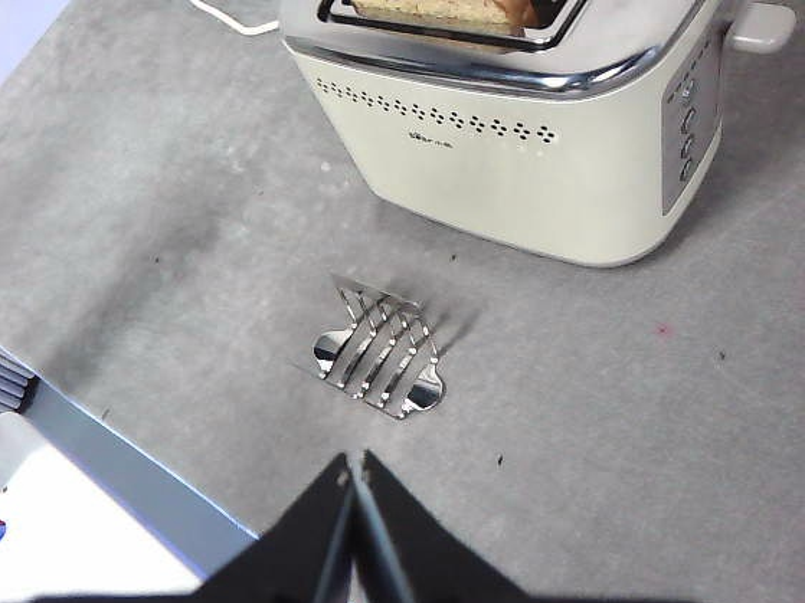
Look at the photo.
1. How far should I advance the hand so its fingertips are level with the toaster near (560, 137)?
24.8 centimetres
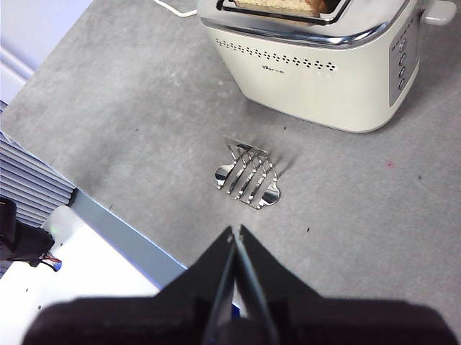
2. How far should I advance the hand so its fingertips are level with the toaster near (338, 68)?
24.6 centimetres
